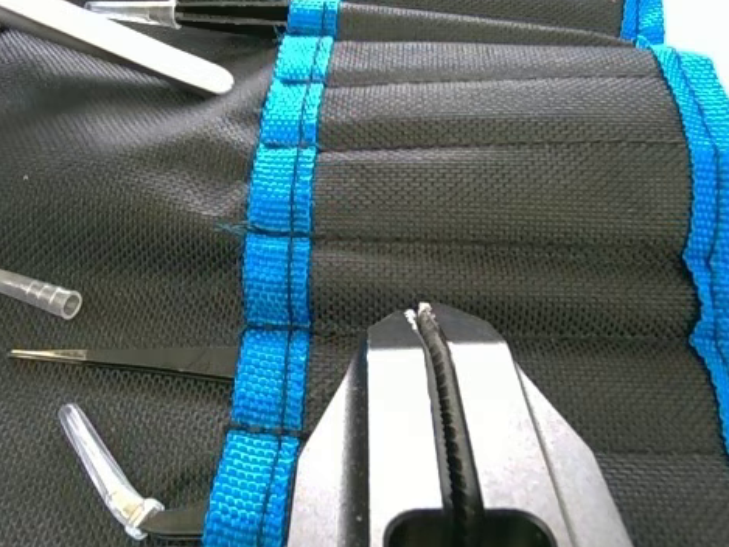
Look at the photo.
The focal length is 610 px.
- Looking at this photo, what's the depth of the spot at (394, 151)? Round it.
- Around 12 cm.
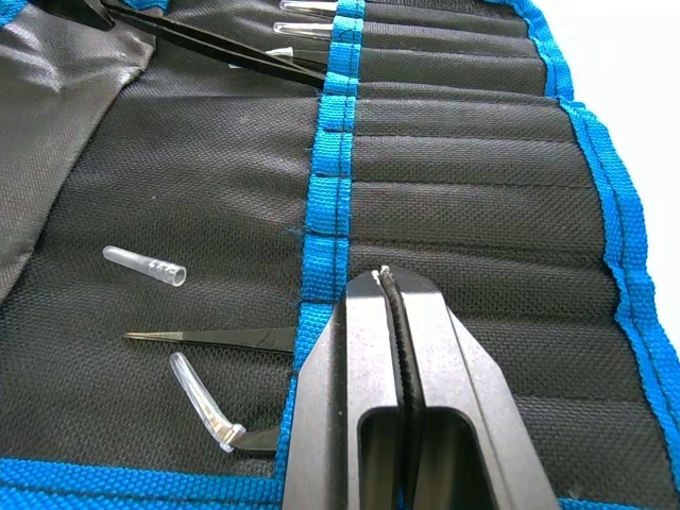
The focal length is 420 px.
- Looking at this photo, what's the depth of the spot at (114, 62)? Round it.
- Around 15 cm.
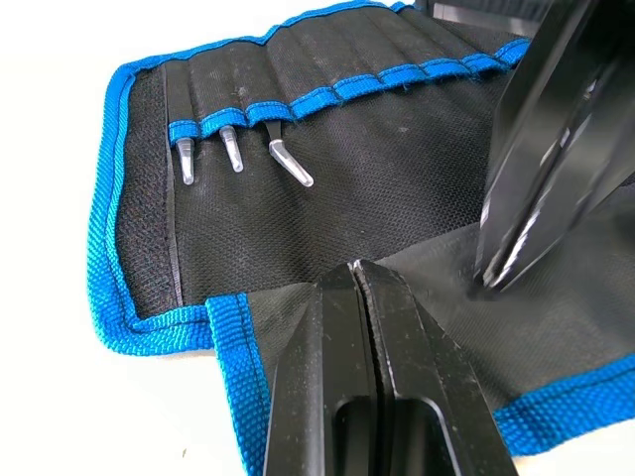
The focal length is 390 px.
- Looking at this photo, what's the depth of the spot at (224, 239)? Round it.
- Around 11 cm.
